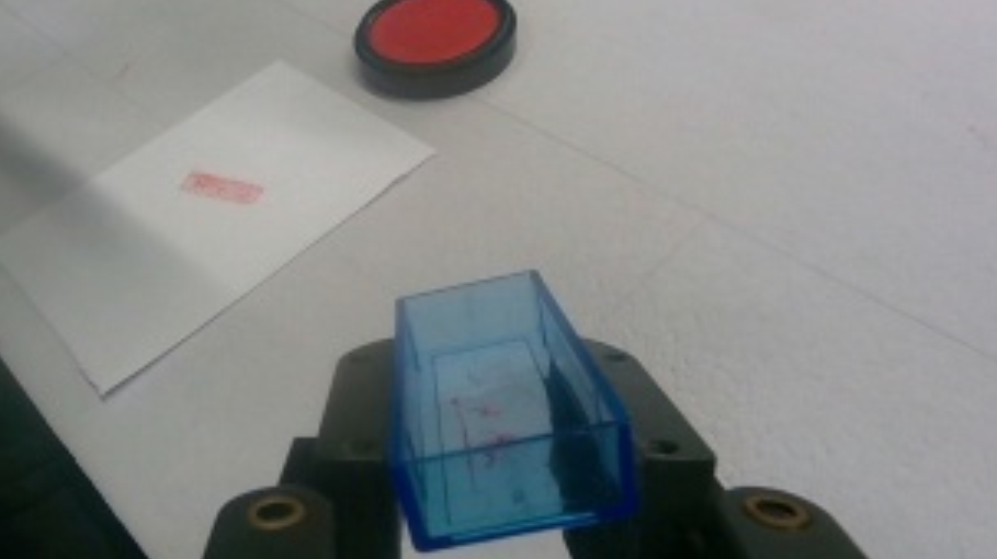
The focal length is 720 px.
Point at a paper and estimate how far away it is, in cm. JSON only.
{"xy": [153, 248], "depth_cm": 26.8}
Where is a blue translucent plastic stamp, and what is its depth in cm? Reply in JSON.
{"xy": [511, 465], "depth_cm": 7.5}
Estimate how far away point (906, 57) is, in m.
0.266
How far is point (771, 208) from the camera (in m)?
0.235
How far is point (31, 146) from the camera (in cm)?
31.6
